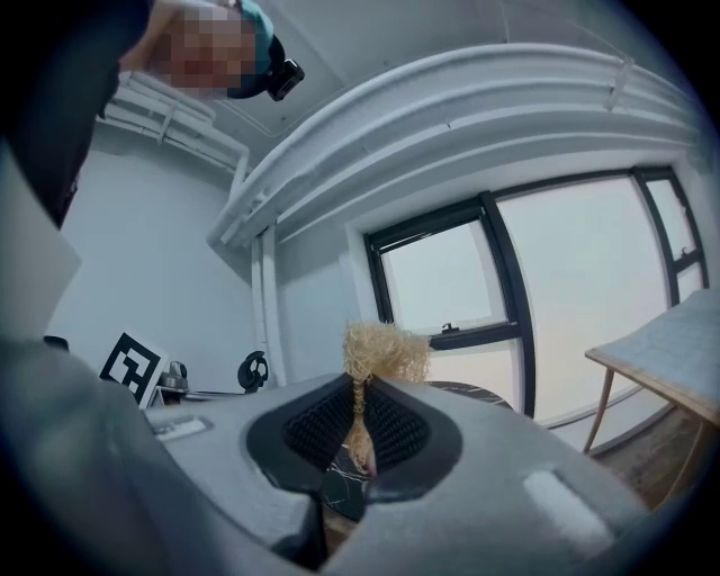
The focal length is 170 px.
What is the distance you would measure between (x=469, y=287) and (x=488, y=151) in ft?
2.847

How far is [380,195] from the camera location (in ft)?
3.291

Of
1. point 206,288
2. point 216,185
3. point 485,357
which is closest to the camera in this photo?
point 485,357

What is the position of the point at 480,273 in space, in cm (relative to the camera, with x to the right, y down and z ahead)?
(80.4, -9.8, 99.7)

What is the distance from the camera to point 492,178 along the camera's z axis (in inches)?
30.06

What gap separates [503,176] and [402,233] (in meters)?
0.783

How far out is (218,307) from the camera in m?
1.173

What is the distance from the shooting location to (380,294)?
1.253m

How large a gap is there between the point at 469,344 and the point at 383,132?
130.8cm

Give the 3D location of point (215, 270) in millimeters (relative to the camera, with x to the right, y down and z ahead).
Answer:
(-1272, -157, 1209)

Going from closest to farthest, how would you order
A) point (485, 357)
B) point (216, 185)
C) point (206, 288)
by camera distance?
point (485, 357) → point (206, 288) → point (216, 185)

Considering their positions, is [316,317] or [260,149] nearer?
[316,317]

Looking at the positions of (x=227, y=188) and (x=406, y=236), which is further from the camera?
(x=227, y=188)

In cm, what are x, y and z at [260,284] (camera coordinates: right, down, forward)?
(-78.6, -3.4, 121.0)

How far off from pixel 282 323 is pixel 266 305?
28.5 cm

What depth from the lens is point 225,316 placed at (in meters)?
1.207

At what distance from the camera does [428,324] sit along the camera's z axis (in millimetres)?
1154

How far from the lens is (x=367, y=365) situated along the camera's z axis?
0.102 m

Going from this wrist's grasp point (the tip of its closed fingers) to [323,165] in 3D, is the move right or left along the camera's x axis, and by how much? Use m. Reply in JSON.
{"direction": "left", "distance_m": 0.204}

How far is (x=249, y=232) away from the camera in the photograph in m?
1.209

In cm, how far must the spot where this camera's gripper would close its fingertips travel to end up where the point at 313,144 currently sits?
95.4

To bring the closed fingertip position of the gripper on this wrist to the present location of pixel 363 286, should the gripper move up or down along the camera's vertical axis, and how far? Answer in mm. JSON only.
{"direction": "up", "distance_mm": 67}

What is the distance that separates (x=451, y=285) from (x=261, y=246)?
1.471m

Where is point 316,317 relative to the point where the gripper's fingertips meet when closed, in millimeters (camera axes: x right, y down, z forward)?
(-312, 159, 1080)

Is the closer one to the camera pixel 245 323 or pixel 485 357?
pixel 485 357

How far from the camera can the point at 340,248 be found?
110.8 centimetres

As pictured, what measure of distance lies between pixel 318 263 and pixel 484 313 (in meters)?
1.203
